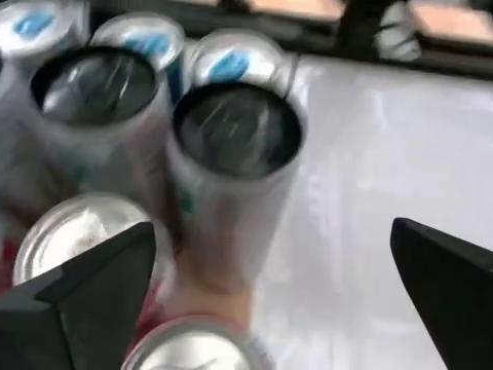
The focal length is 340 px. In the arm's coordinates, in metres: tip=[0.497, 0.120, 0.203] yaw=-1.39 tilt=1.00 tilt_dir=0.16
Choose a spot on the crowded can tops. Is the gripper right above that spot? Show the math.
Crowded can tops: pixel (236, 130)
Going straight down, the gripper lands at: (242, 355)
Gap right in the picture ≈ -0.012 m
Gap up in the picture ≈ 0.047 m
Picture right, in the arm's axes = (cos(yaw), sin(yaw)) = (cos(-1.39), sin(-1.39)) = (0.180, -0.984)
Picture up, in the arm's axes = (-sin(yaw), cos(yaw)) = (0.984, 0.180)
Move = gap right * picture right + gap up * picture up = -0.012 * (0.180, -0.984) + 0.047 * (0.984, 0.180) = (0.044, 0.020) m
New position = tip + move = (0.497, 0.120) + (0.044, 0.020) = (0.541, 0.140) m
Distance to move = sqrt(0.044^2 + 0.020^2) = 0.048 m
Lined up (within 0.02 m)? 0.048 >= 0.02, so no
